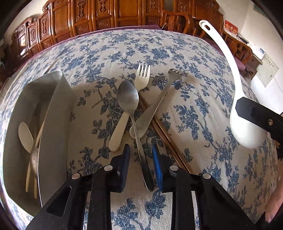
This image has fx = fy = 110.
Q1. What is the depth value of pixel (x=158, y=80)?
(A) 2.7 inches
(B) 4.5 inches
(C) 12.5 inches
(D) 7.5 inches
A1. D

Q2. Would you say the metal spoon near (x=131, y=113) lies more than 3 inches from where the camera is?
(A) No
(B) Yes
A2. B

Q3. How far away from the viewer does the metal fork near (x=155, y=104) sit?
(A) 0.6 inches
(B) 2.9 inches
(C) 6.2 inches
(D) 1.3 inches
A3. C

Q4. In this image, which is closer: the metal utensil tray near (x=53, y=124) or pixel (x=198, y=57)?
(A) pixel (x=198, y=57)
(B) the metal utensil tray near (x=53, y=124)
A4. B

